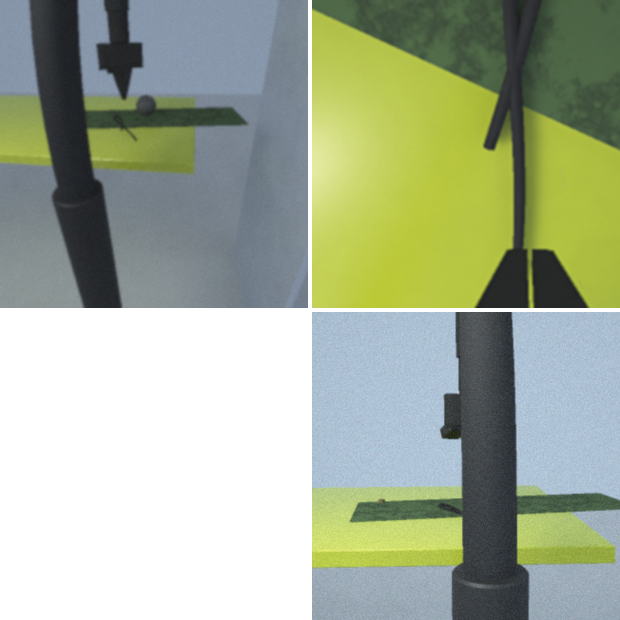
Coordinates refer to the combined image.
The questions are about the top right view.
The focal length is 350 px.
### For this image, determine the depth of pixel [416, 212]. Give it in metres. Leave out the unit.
0.21

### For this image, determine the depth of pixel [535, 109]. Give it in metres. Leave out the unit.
0.17

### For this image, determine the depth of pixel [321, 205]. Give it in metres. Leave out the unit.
0.22

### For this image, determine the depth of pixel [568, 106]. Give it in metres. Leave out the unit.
0.16

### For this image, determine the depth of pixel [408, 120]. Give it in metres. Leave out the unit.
0.18

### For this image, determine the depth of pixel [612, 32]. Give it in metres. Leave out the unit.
0.15

